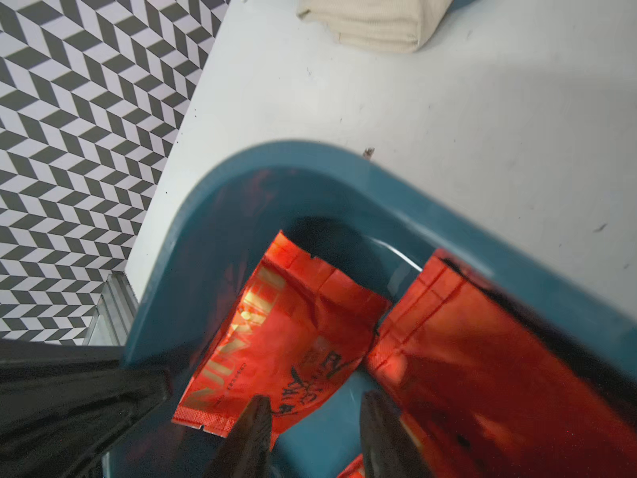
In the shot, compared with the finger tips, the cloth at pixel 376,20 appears higher.
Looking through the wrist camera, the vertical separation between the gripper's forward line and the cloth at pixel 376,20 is 13.7 cm up.
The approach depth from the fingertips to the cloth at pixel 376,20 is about 17.6 cm.
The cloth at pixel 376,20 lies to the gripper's right.
